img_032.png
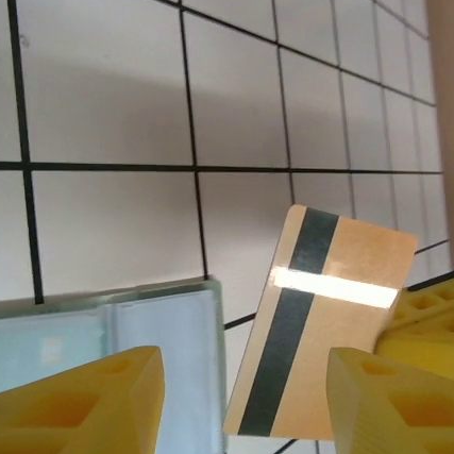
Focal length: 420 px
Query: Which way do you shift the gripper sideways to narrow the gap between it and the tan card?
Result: right
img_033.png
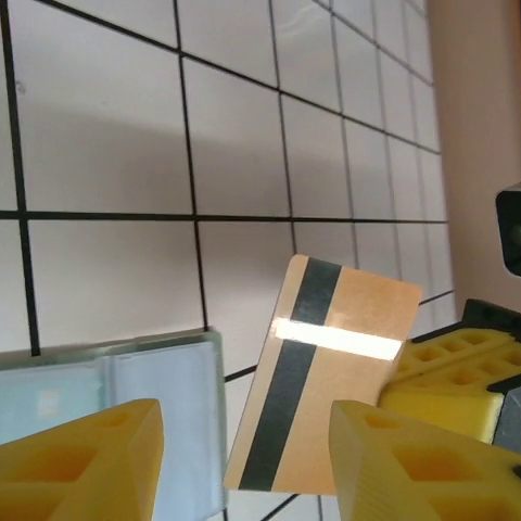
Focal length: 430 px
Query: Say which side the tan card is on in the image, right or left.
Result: right
